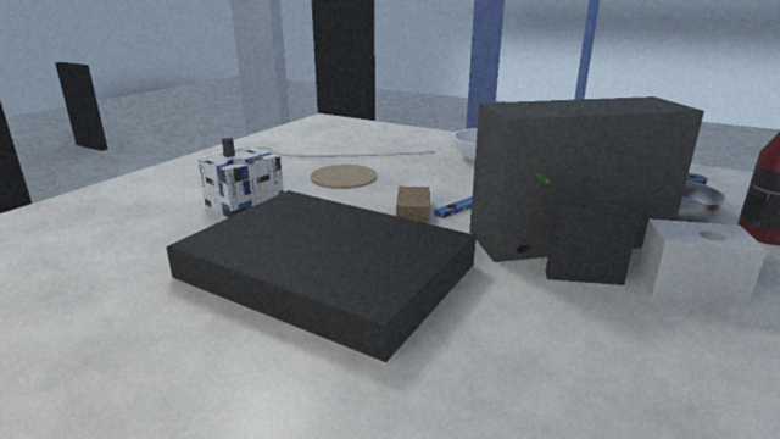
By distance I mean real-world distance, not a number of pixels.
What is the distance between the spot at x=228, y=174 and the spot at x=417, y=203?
approx. 20.1 centimeters
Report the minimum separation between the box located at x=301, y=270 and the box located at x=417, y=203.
approx. 4.6 centimeters
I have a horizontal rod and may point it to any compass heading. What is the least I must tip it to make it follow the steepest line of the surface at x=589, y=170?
approx. 90 deg
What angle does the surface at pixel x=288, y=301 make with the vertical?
approx. 0 deg
